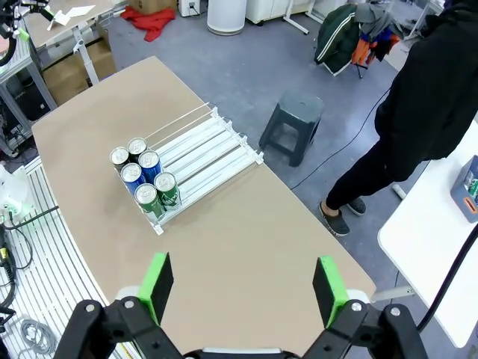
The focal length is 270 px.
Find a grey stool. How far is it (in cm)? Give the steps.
Location: (293, 123)
Edge pixels: (271, 115), (313, 136)
Size in pixels = sqrt((313 - 271)^2 + (136 - 115)^2) = 47 px
Physical size ≈ 29.5 cm
Depth = focal length * physical size / size in pixels = 270 * 29.5 / 47 = 169.5 cm
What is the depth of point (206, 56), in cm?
229.1
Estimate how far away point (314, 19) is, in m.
2.814
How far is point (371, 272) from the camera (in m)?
1.591
